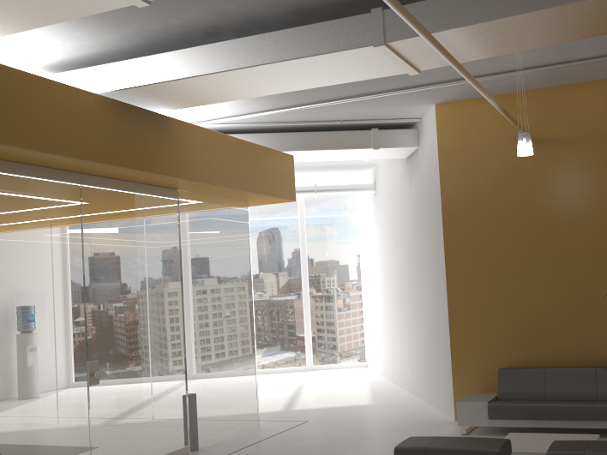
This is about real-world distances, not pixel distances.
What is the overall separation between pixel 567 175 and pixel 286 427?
5.25 metres

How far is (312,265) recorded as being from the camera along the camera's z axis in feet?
61.2

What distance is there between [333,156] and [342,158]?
33 centimetres

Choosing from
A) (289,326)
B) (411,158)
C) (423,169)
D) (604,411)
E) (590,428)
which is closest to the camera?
(604,411)

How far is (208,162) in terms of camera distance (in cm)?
940

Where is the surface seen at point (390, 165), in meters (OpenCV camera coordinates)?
(1.66, -1.17, 14.43)

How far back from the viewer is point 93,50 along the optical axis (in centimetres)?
795

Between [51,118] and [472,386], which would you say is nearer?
[51,118]

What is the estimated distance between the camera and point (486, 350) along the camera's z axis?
10356mm

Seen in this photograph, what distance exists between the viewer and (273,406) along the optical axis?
12.9 meters

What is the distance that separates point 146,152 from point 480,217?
4.75 metres

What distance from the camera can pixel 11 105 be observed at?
6683 mm

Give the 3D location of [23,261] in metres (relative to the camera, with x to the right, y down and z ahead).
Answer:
(-2.63, 0.33, 7.30)

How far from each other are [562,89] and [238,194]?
4581 millimetres

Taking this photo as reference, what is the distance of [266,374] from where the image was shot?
1817 cm

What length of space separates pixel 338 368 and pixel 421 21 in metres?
13.1

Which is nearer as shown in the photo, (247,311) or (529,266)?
(529,266)

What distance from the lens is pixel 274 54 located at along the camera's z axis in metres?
7.04

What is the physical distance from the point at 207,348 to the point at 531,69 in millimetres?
5373

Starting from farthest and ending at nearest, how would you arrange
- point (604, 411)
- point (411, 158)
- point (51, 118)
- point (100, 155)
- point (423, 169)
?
point (411, 158) > point (423, 169) > point (604, 411) > point (100, 155) > point (51, 118)

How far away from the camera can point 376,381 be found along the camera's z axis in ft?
50.8

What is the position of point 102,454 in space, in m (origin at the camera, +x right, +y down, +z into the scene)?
(-2.10, 2.37, 8.00)

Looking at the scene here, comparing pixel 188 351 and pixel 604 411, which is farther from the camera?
pixel 188 351
